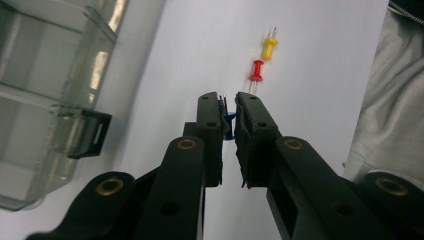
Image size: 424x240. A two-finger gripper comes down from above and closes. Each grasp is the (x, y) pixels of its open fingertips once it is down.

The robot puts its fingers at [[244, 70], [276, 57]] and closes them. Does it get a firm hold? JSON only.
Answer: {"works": false, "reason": "slips"}

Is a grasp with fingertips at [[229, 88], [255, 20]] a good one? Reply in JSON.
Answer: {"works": false, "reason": "misses"}

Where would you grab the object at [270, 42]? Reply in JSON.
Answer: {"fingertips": [[250, 96], [273, 27]]}

